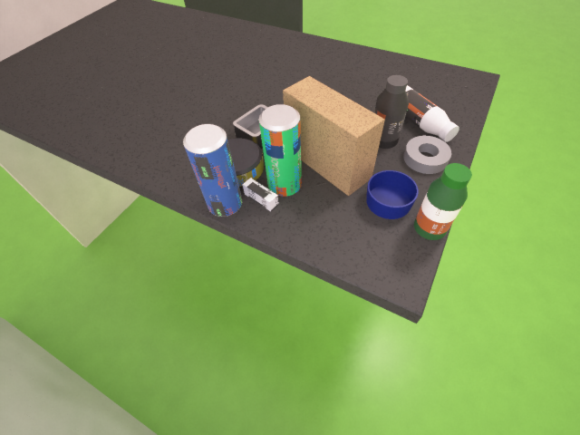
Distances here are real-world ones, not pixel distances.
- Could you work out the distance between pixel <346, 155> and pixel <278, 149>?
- approx. 0.10 m
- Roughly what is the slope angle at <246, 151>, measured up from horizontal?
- approx. 0°
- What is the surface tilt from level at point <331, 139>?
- approx. 90°
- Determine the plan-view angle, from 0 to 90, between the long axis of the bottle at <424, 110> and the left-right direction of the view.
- approx. 60°
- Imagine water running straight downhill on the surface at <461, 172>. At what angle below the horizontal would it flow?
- approx. 0°
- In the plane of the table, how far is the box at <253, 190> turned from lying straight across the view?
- approx. 40°
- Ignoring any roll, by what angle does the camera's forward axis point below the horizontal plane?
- approx. 53°
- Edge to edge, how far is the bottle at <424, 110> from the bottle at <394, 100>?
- approx. 0.04 m
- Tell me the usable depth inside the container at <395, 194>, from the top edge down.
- approx. 0.03 m
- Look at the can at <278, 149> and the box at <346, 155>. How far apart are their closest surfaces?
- approx. 0.03 m
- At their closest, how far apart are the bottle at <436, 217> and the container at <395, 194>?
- approx. 0.01 m
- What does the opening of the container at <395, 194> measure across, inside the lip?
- approx. 0.07 m
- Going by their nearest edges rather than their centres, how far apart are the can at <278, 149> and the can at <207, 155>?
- approx. 0.05 m
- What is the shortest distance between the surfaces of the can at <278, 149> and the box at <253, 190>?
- approx. 0.01 m
